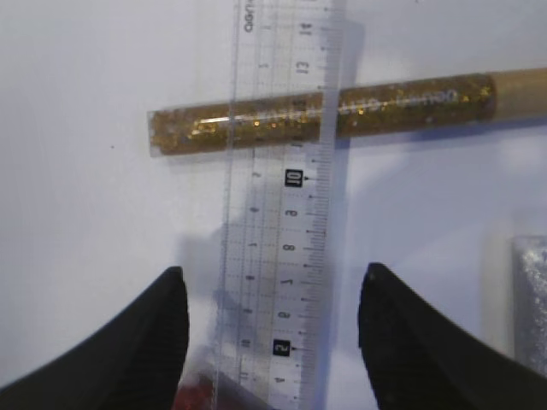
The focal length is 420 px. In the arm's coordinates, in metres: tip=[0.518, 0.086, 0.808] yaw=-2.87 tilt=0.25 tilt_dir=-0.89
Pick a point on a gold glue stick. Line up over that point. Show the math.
Gold glue stick: pixel (385, 107)
Where the gripper would land: (271, 276)
Error right in the image ~ 0.030 m
Error up in the image ~ 0.049 m
Image right, in the arm's axes = (cos(yaw), sin(yaw)) = (cos(-2.87), sin(-2.87)) = (-0.963, -0.268)
Image up, in the arm's axes = (-sin(yaw), cos(yaw)) = (0.268, -0.963)
Move = error right * image right + error up * image up = 0.030 * (-0.963, -0.268) + 0.049 * (0.268, -0.963) = (-0.016, -0.055) m
New position = tip + move = (0.518, 0.086) + (-0.016, -0.055) = (0.502, 0.031) m
Length of the move = sqrt((-0.016)**2 + (-0.055)**2) = 0.057 m
Lined up before moving (within 0.02 m)? 0.057 >= 0.02, so no
